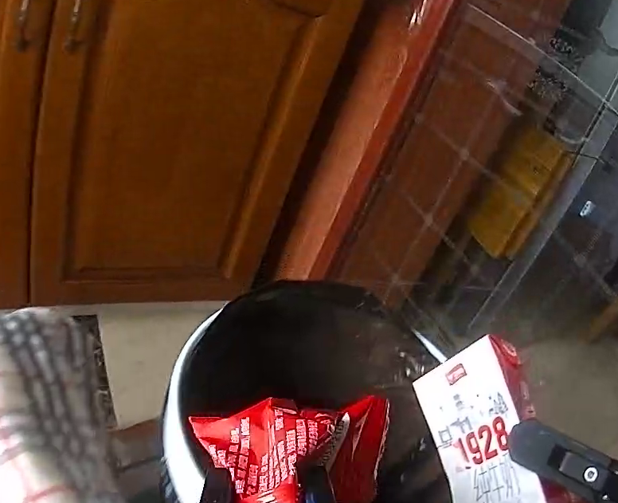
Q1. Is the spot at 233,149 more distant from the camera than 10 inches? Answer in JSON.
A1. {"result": true}

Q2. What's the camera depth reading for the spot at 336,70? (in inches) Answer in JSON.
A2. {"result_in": 30.9}

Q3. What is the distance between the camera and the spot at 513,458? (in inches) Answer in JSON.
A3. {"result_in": 6.3}

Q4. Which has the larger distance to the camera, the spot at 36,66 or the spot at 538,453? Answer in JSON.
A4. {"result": "spot at 36,66"}

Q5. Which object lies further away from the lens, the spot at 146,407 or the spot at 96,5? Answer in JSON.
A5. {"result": "spot at 146,407"}

